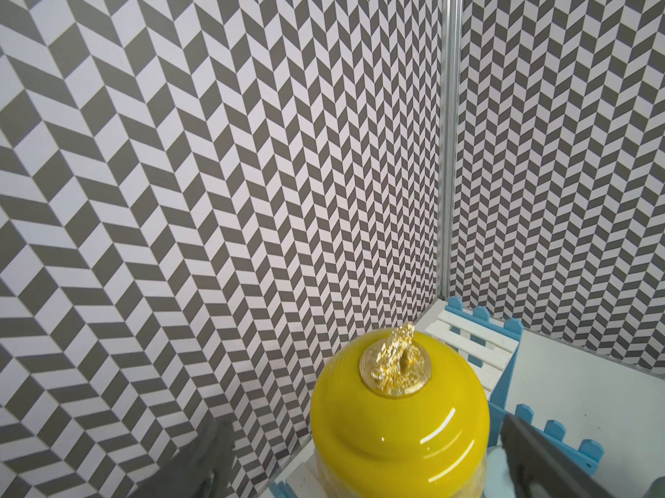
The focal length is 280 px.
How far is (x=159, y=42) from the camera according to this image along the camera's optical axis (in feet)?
0.950

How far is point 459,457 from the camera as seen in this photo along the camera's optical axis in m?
0.150

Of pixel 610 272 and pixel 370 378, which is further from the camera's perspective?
pixel 610 272

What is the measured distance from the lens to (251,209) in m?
0.387

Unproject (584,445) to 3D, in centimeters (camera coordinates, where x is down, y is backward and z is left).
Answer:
(22.8, -30.9, -31.1)

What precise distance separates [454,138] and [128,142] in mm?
673

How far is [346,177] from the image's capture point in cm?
50.1

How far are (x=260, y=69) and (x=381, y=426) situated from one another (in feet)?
1.255

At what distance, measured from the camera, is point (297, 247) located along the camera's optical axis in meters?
0.456

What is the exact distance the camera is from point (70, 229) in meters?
0.270

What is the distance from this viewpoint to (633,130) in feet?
1.537

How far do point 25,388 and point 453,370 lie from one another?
37.3 centimetres

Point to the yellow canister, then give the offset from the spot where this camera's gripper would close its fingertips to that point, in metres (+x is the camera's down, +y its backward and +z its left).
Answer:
(397,430), offset (0.043, -0.061, -0.031)

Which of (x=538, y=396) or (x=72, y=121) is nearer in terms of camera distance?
(x=72, y=121)

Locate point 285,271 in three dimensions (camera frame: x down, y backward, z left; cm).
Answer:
(3.5, -44.7, 7.2)

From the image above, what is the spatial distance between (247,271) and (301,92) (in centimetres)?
24.9

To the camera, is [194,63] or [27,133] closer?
[27,133]

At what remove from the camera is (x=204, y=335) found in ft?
1.222
